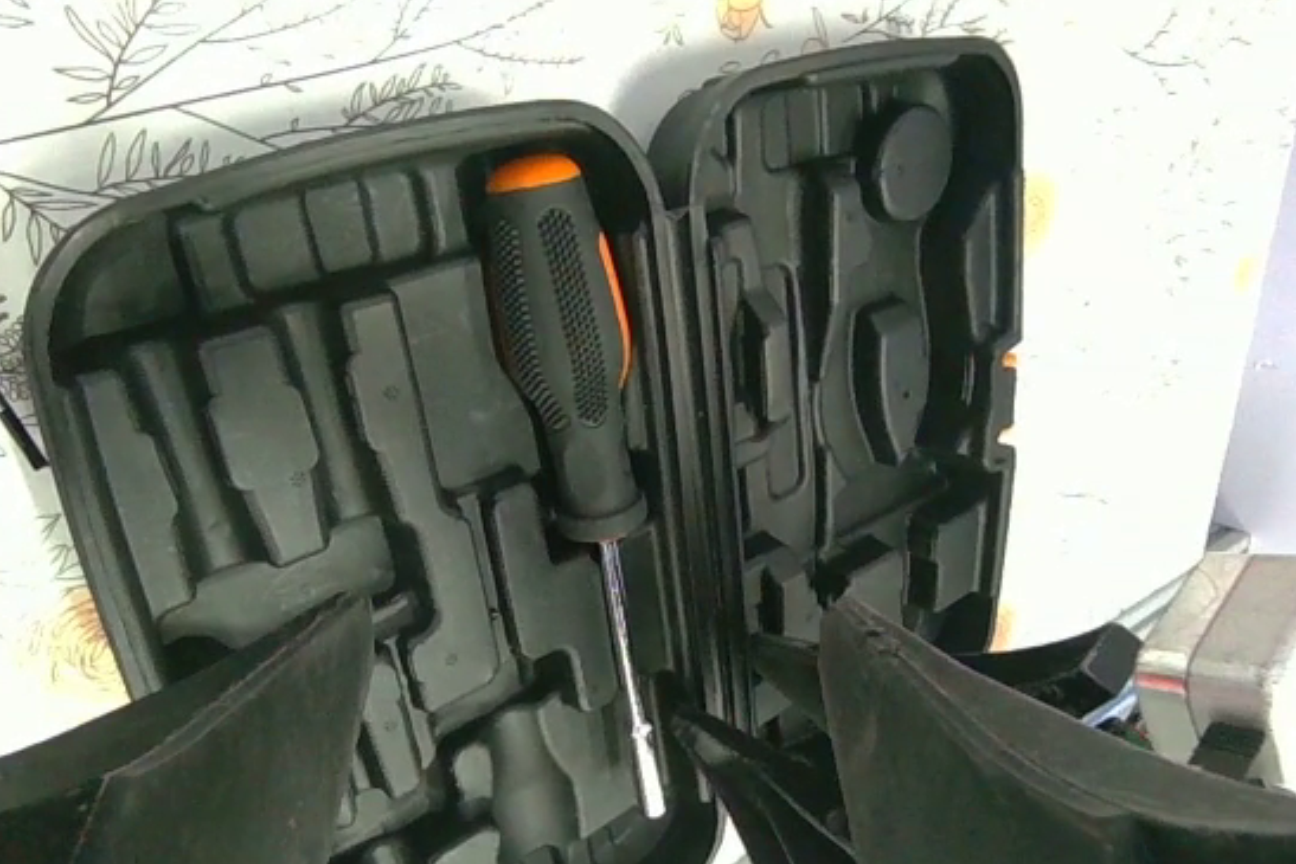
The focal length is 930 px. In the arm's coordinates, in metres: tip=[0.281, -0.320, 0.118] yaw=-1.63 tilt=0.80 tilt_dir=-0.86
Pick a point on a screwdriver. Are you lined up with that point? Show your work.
Screwdriver: pixel (557, 306)
Going straight down, the gripper lands at: (384, 479)
Error right in the picture: about 0.041 m
Error up in the picture: about 0.036 m
Picture right, in the arm's axes = (cos(yaw), sin(yaw)) = (cos(-1.63), sin(-1.63)) = (-0.059, -0.998)
Picture up, in the arm's axes = (-sin(yaw), cos(yaw)) = (0.998, -0.059)
Move = error right * picture right + error up * picture up = 0.041 * (-0.059, -0.998) + 0.036 * (0.998, -0.059) = (0.034, -0.043) m
Goal = tip + move = (0.281, -0.320) + (0.034, -0.043) = (0.315, -0.363) m
Distance to move = sqrt(0.034^2 + (-0.043)^2) = 0.055 m
Lined up (within 0.02 m)? 0.055 >= 0.02, so no
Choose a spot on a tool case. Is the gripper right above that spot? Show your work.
Tool case: pixel (285, 420)
Going straight down, the gripper lands at: (384, 479)
Error right in the picture: about -0.021 m
Error up in the picture: about 0.018 m
Picture right, in the arm's axes = (cos(yaw), sin(yaw)) = (cos(-1.63), sin(-1.63)) = (-0.059, -0.998)
Picture up, in the arm's axes = (-sin(yaw), cos(yaw)) = (0.998, -0.059)
Move = error right * picture right + error up * picture up = -0.021 * (-0.059, -0.998) + 0.018 * (0.998, -0.059) = (0.019, 0.020) m
Goal = tip + move = (0.281, -0.320) + (0.019, 0.020) = (0.300, -0.300) m
Distance to move = sqrt(0.019^2 + 0.020^2) = 0.028 m
Lined up (within 0.02 m)? 0.028 >= 0.02, so no
